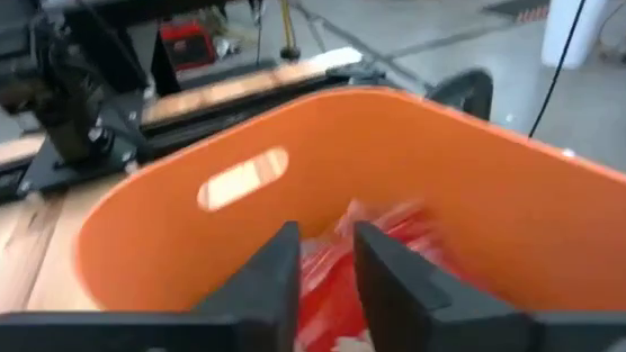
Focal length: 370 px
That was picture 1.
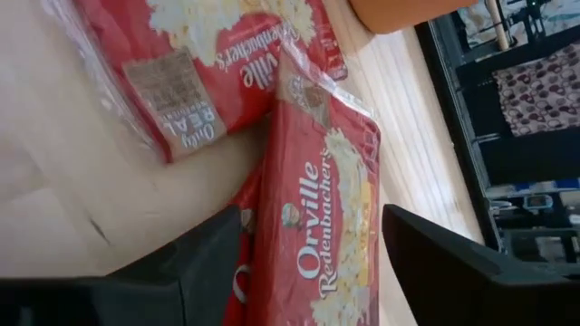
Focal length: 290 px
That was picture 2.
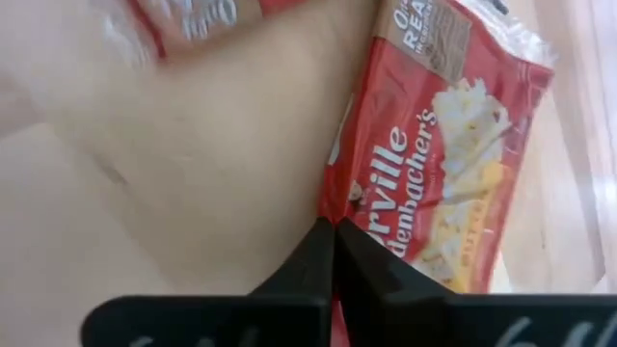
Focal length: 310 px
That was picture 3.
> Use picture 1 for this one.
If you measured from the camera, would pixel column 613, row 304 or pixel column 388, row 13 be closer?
pixel column 613, row 304
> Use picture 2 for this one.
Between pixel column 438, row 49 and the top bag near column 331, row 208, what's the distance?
around 0.42 m
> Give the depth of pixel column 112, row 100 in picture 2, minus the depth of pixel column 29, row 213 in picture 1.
-0.25 m
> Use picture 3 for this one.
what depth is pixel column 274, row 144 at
around 0.11 m
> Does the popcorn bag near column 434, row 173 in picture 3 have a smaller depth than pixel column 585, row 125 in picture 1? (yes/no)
yes
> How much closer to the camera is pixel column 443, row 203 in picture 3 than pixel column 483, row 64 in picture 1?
2.12 m
